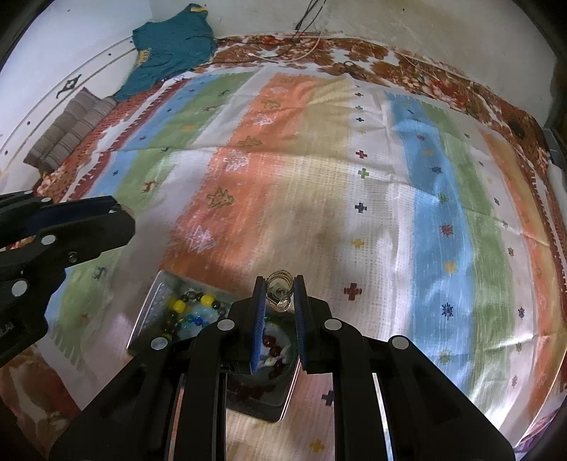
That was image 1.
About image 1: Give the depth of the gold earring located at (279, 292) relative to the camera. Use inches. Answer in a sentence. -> The estimated depth of the gold earring located at (279, 292) from the camera is 4.7 inches.
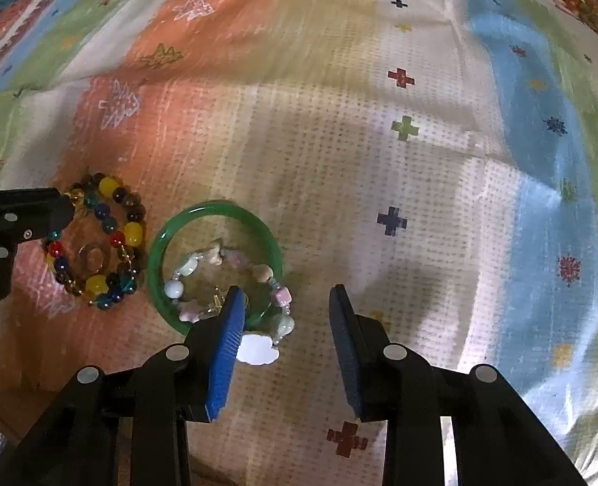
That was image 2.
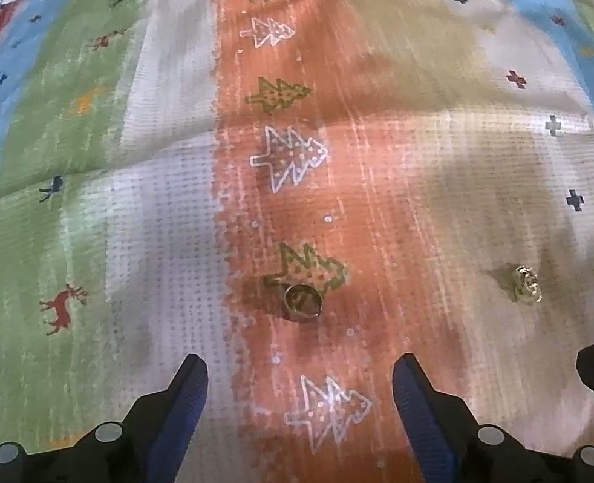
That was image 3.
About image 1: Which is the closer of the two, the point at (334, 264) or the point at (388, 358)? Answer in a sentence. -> Of the point at (334, 264) and the point at (388, 358), the one in front from the camera's view is the point at (388, 358).
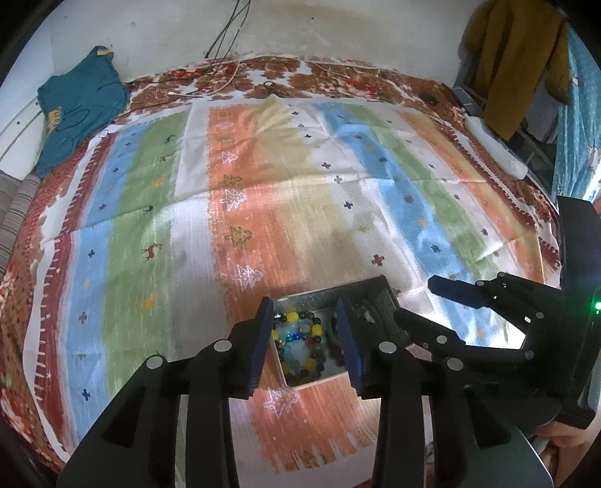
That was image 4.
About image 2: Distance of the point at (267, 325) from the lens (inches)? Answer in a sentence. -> The camera depth at the point at (267, 325) is 5.7 inches.
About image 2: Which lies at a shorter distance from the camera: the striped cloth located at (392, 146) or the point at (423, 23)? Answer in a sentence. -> The striped cloth located at (392, 146) and the point at (423, 23) differ in depth, and the closer of them is the striped cloth located at (392, 146).
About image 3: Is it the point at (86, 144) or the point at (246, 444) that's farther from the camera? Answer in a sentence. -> Measured from the camera, the farther of the point at (86, 144) and the point at (246, 444) is the point at (86, 144).
